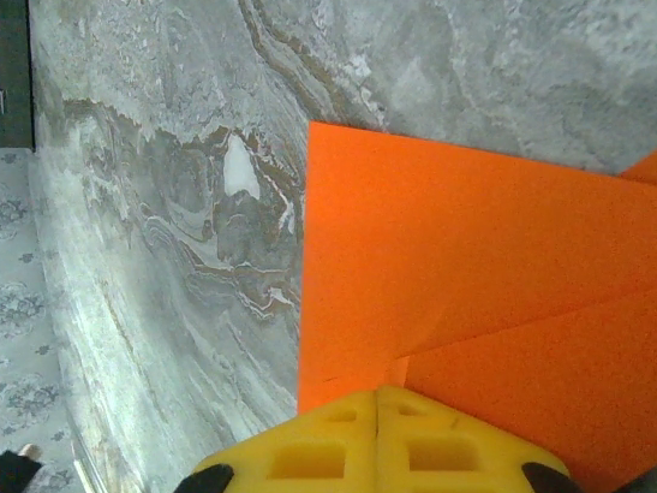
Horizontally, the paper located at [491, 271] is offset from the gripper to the right.
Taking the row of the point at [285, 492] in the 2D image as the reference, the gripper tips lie above it.
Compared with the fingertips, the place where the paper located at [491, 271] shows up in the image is higher.
